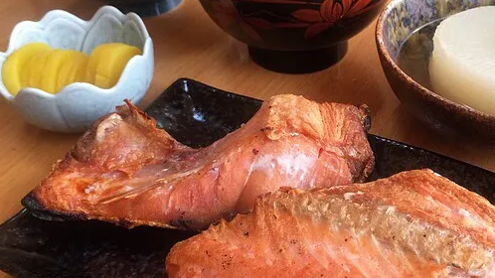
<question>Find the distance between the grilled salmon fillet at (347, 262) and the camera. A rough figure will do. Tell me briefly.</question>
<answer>Close to 33 cm.</answer>
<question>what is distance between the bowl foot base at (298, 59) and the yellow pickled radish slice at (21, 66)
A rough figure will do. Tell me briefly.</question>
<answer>Best guess: 14 cm.</answer>
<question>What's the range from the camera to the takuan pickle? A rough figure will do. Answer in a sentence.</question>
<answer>The depth is 43 cm.</answer>
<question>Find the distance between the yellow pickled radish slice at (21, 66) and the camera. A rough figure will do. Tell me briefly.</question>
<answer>Maybe 44 cm.</answer>
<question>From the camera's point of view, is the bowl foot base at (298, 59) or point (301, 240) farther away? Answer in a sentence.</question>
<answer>It would be the bowl foot base at (298, 59).</answer>
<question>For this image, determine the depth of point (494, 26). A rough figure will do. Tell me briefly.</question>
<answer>About 42 cm from the camera.</answer>
